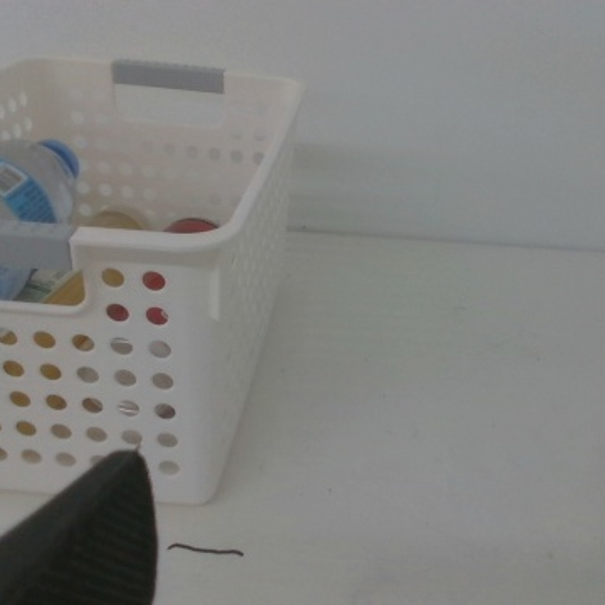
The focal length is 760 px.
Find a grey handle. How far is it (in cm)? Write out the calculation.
Position in the image: (168, 78)
Endpoints: (111, 71), (224, 82)
Span in pixels = √((224 − 111)² + (82 − 71)²) = 114 px
Physical span ≈ 7.6 cm
Distance from the camera = focal length × physical span / span in pixels = 760 × 7.6 / 114 = 50.7 cm
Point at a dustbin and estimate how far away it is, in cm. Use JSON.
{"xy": [27, 387], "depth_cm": 32.2}
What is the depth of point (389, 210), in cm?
65.1
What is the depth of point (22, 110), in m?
0.483
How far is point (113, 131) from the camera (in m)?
0.521
